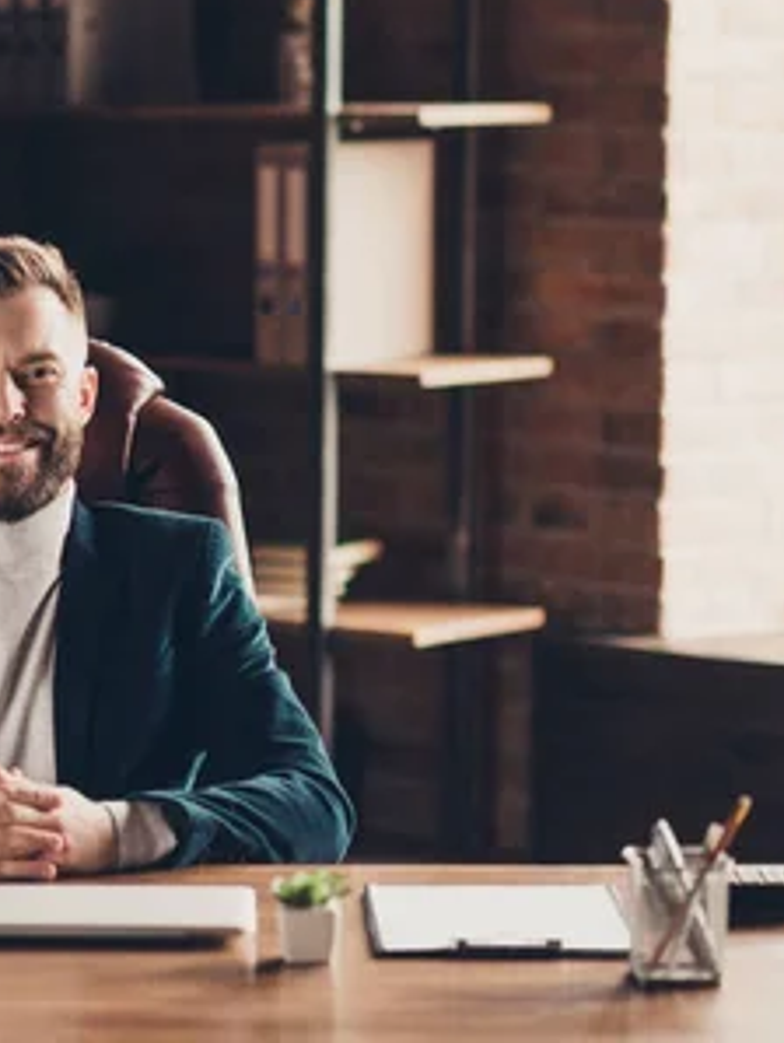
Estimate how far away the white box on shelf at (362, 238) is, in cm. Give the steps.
Endpoints: (341, 141), (341, 369)
Real size ≈ 35.0 cm
Apparent size = 369 - 141 = 228 px
Focal length ≈ 3250 px
Depth = focal length · real size / apparent size = 3250 · 35.0 / 228 = 498.9 cm
